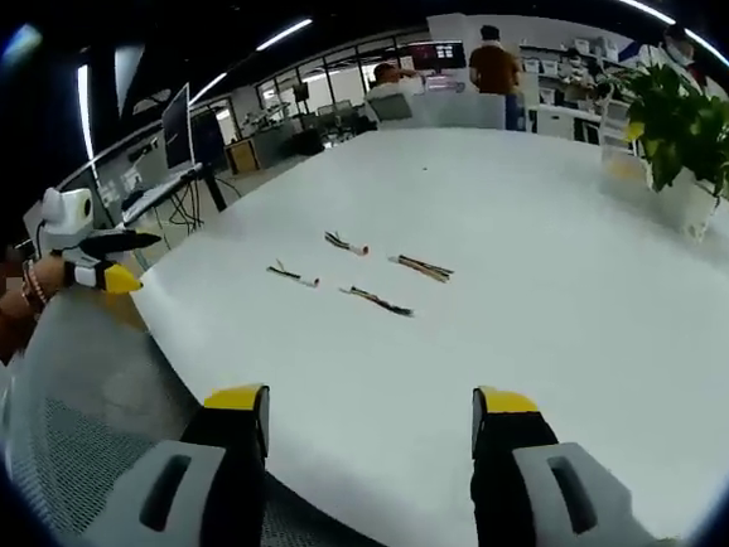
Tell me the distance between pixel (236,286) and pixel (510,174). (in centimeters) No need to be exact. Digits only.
56
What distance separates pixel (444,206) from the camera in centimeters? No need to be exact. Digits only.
41
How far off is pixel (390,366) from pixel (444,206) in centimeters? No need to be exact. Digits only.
29
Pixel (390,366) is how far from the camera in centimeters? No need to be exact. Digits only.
21
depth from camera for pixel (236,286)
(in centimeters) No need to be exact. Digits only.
35
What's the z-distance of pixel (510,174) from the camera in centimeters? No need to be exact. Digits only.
48
